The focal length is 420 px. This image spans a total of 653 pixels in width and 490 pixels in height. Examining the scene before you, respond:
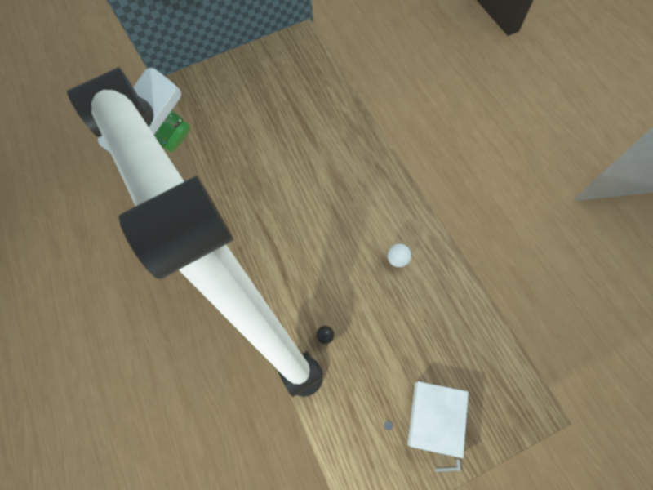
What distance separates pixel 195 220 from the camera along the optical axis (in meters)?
0.343

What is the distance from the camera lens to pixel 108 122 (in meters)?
0.475

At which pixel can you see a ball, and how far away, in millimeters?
[325,335], 952 millimeters

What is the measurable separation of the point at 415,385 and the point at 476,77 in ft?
5.563

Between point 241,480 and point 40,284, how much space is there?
1.170 meters

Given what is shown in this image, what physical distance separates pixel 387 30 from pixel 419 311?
176.2 centimetres

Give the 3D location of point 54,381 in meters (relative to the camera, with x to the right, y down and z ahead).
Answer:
(-1.061, 0.533, 1.630)

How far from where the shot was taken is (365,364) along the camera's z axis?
96.6cm

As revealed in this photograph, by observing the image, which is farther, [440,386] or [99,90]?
[440,386]

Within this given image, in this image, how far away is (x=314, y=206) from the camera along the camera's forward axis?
3.669ft

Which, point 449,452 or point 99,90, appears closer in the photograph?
point 99,90

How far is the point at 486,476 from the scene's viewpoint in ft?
4.748

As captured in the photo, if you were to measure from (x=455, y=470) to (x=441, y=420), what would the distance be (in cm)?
11.0

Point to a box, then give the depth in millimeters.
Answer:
[438, 419], 879 millimeters

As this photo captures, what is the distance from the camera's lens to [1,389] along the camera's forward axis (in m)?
1.630

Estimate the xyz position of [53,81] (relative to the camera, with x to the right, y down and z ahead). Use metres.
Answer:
(-1.425, -0.854, 2.183)

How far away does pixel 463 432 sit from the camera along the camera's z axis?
86.8cm

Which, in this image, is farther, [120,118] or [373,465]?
[373,465]

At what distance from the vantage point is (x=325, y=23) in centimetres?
224.2
